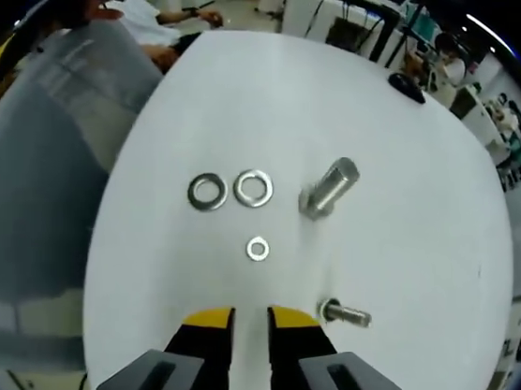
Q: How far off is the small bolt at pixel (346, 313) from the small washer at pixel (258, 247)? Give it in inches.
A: 3.4 in
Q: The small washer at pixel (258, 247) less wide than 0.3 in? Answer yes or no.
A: no
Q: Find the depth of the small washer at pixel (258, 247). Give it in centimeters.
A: 15.9 cm
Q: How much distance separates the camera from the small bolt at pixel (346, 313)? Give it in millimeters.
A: 107 mm
